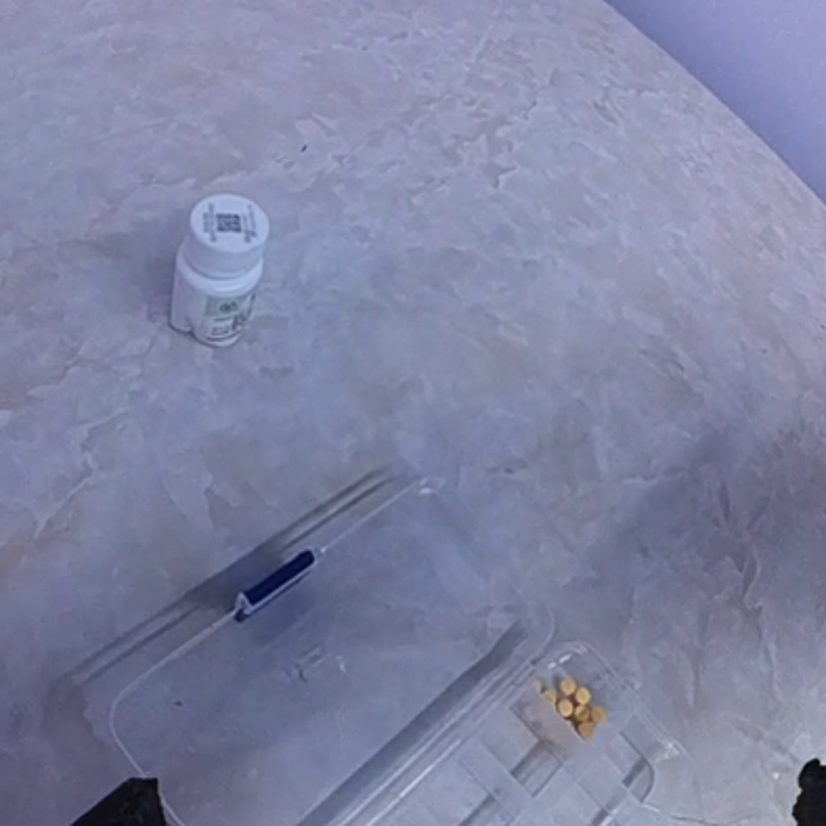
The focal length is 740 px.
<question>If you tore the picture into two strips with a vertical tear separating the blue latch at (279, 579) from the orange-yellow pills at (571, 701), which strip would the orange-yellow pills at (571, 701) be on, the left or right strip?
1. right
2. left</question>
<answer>1</answer>
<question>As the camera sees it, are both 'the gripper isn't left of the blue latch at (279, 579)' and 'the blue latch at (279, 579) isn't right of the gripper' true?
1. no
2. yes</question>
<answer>2</answer>
